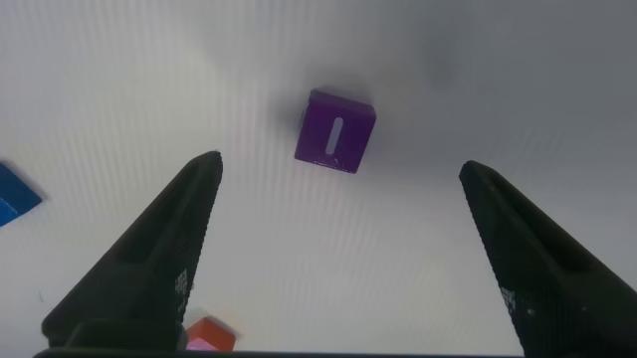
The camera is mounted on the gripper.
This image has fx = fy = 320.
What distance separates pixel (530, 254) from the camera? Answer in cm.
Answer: 8 centimetres
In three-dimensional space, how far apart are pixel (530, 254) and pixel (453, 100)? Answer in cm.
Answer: 8 centimetres
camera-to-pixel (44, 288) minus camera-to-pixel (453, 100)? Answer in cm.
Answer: 8 centimetres
